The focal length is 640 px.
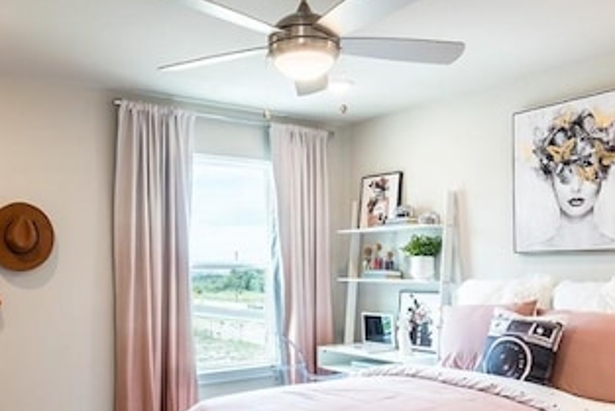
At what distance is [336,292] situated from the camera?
504 cm

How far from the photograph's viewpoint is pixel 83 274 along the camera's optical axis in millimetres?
3888

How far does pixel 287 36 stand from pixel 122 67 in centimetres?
165

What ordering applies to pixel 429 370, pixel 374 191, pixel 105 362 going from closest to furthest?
pixel 429 370
pixel 105 362
pixel 374 191

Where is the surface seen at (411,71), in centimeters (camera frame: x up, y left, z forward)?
(74, -59, 380)

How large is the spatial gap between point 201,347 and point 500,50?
2.64 metres

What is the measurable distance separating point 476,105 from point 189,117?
1843mm

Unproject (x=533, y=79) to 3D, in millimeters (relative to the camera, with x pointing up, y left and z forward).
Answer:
(707, -1300, 3859)

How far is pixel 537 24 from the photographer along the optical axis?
3.11 m

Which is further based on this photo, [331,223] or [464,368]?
[331,223]

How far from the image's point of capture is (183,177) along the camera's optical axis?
421 cm

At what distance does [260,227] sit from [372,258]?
0.89 meters

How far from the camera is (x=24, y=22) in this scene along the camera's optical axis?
9.85ft

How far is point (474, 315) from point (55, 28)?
248 cm

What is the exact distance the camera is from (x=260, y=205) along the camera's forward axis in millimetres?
4756

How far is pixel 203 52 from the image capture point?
3.43m

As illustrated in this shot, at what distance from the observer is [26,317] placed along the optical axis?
3661 mm

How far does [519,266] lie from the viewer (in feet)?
12.6

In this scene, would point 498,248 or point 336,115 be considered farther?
point 336,115

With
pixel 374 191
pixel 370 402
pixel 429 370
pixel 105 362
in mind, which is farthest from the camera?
pixel 374 191

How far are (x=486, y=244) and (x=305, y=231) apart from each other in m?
1.34

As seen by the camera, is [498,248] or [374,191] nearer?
[498,248]

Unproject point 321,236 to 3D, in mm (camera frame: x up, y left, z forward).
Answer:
(-248, -101, 4849)
